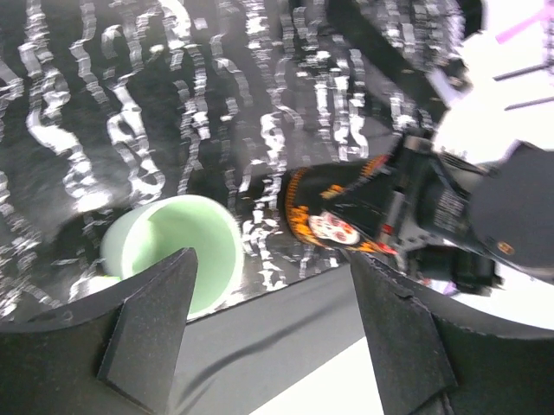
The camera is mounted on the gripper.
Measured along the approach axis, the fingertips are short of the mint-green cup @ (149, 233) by 92 mm.
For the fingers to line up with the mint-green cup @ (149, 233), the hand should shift 111 mm to the left.
